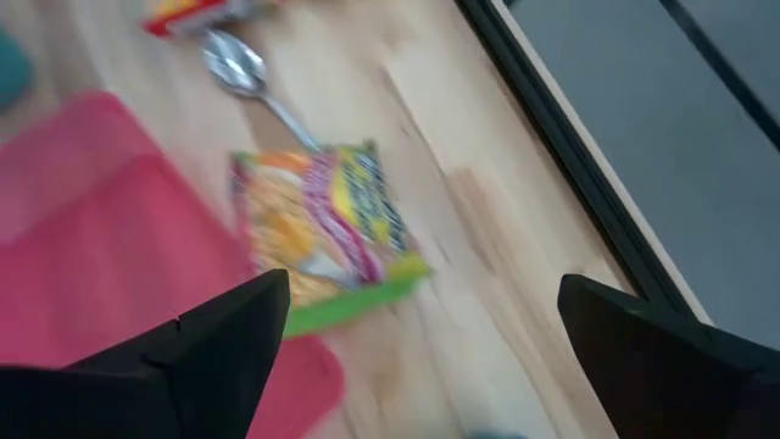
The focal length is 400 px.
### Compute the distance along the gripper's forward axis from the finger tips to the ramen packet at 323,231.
0.129 m

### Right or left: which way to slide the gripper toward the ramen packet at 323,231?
left

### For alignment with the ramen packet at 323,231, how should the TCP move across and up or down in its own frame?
left by 0.052 m / down by 0.034 m

